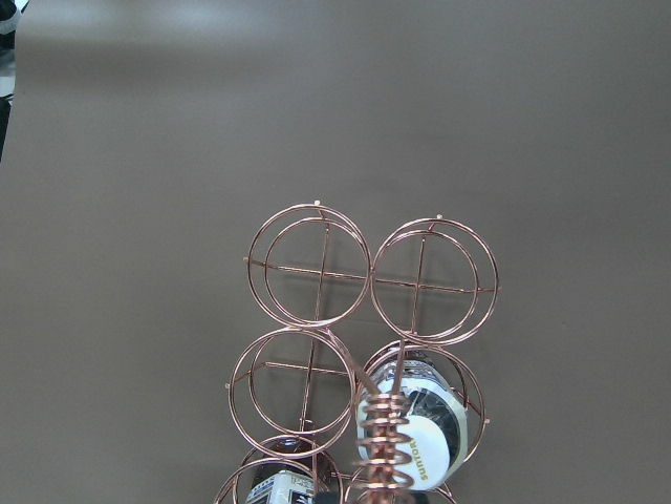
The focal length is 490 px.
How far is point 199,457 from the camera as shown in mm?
444

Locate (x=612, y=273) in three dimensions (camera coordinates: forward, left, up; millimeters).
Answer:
(440, -250, -17)

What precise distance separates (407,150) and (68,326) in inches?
14.37

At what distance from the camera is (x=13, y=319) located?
47.1 cm

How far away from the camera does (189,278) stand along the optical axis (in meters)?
0.47

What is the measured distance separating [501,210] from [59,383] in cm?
44.7

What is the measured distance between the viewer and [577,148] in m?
0.46

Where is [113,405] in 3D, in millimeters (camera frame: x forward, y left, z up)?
(455, 208, -141)

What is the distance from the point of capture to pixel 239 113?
1.581 ft

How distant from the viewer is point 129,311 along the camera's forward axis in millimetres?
465

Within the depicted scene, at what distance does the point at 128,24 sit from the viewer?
501mm

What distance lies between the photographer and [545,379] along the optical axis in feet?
1.42

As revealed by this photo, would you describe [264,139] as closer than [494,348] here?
No

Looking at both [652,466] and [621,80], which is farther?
[621,80]

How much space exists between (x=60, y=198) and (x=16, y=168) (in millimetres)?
59

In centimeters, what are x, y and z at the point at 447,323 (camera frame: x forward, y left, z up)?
(44.5, -10.1, -6.3)

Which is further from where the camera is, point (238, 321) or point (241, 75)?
point (241, 75)

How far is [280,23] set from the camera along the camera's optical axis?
19.33 inches

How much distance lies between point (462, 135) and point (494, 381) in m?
0.23

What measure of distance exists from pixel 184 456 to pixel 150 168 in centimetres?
27.5

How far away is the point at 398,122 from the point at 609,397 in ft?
1.03
